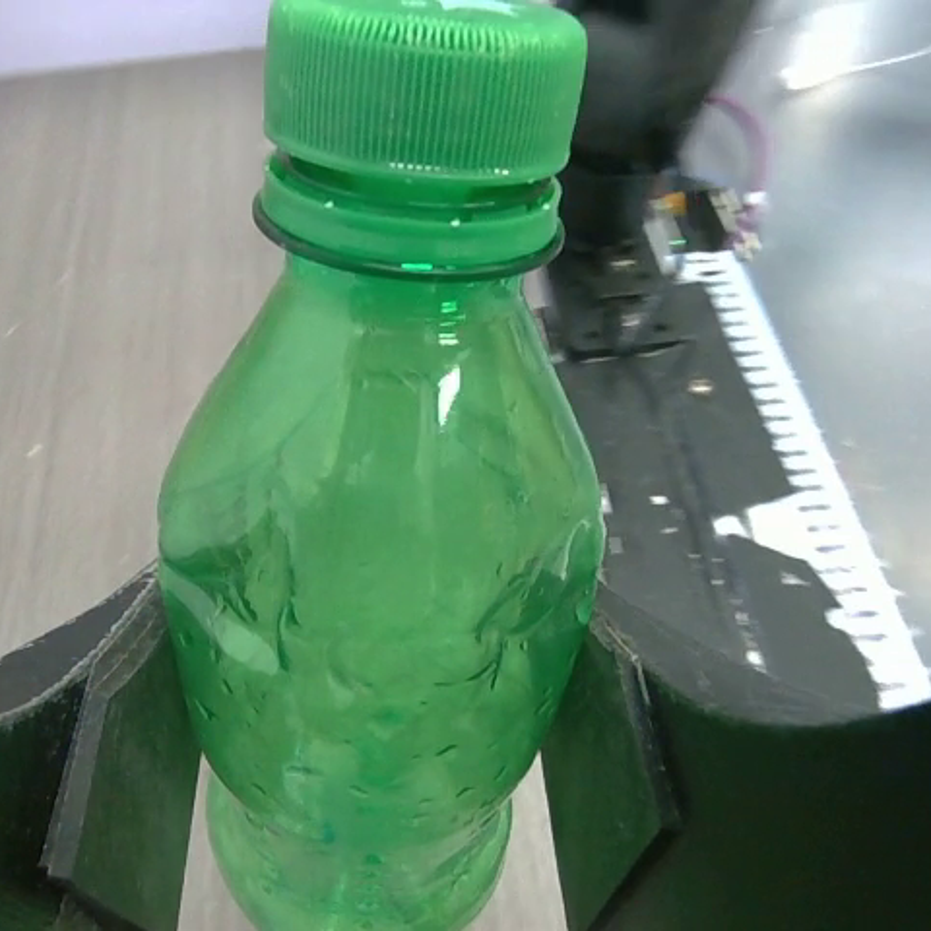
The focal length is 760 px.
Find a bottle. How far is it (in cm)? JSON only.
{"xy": [379, 509], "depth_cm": 8.4}
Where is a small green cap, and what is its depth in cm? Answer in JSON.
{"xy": [406, 88], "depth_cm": 6.2}
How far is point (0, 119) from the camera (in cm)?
58.1
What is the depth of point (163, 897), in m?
0.11
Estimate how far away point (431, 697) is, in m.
0.09
